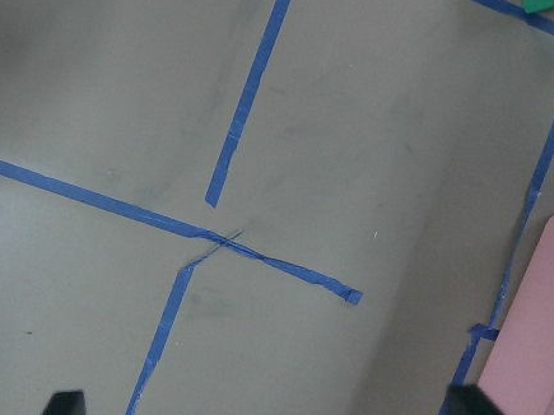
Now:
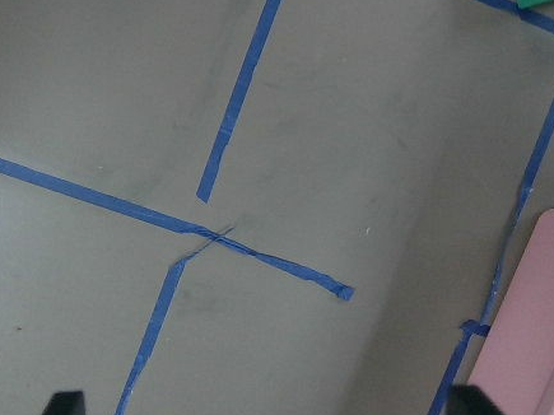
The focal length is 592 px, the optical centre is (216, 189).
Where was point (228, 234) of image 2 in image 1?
[236, 239]
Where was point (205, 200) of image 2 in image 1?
[213, 205]
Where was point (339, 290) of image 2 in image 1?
[347, 295]
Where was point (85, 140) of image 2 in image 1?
[95, 146]
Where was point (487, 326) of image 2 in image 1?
[495, 330]
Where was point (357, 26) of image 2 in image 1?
[364, 31]
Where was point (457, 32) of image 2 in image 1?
[464, 37]
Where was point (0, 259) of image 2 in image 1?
[11, 263]
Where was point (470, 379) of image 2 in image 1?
[475, 382]
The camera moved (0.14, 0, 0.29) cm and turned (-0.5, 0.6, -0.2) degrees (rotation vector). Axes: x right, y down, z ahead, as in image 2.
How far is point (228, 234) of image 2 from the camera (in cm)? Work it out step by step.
Same point in image 1: (236, 239)
Lens distortion: small
With the camera's turn undone = (236, 239) rotated by (0.5, -0.6, 0.2) degrees = (230, 234)
Shift in x = 230 - 228 = 2 px, too small to triangulate
Estimated depth ≈ 43.5 cm
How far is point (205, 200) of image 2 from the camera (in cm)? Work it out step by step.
Same point in image 1: (213, 205)
Lens distortion: small
With the camera's turn undone = (213, 205) rotated by (0.5, -0.6, 0.2) degrees = (207, 200)
Shift in x = 207 - 205 = 2 px, too small to triangulate
Estimated depth ≈ 43.1 cm
